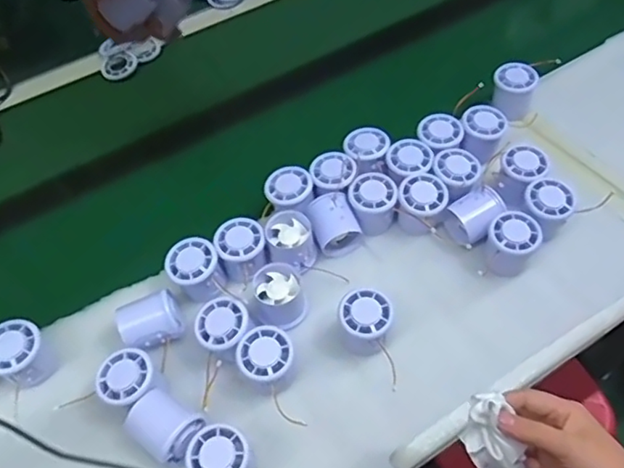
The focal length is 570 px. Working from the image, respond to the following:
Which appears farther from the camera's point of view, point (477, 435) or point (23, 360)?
point (23, 360)

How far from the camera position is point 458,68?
138.0 centimetres

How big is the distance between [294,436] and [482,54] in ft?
3.663

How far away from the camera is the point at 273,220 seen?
66.2 centimetres

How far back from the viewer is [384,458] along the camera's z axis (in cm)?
55.7

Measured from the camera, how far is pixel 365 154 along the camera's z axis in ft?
2.301

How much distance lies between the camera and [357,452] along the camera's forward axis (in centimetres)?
56.5

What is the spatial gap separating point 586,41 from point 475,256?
41.97 inches

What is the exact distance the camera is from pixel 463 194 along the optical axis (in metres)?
0.656

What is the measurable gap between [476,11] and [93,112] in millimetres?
856

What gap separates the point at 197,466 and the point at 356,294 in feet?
0.720

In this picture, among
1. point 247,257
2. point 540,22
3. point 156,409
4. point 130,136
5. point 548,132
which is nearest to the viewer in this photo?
point 156,409

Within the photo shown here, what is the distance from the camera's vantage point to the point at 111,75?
0.915 m

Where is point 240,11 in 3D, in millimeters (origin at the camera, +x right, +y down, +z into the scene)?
(-125, -389, 1004)

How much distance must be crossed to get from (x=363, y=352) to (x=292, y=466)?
0.446ft

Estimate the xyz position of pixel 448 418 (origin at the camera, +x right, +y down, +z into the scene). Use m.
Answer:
(0.138, 0.185, 0.574)

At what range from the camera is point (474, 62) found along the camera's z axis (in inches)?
54.45

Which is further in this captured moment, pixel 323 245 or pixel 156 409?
pixel 323 245

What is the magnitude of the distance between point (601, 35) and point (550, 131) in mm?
849

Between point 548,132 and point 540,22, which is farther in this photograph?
point 540,22

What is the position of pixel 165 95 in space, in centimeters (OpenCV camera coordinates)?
(-24.4, -23.2, 96.5)

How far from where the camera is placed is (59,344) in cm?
63.8

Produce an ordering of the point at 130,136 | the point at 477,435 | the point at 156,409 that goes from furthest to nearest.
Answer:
the point at 130,136 > the point at 156,409 > the point at 477,435
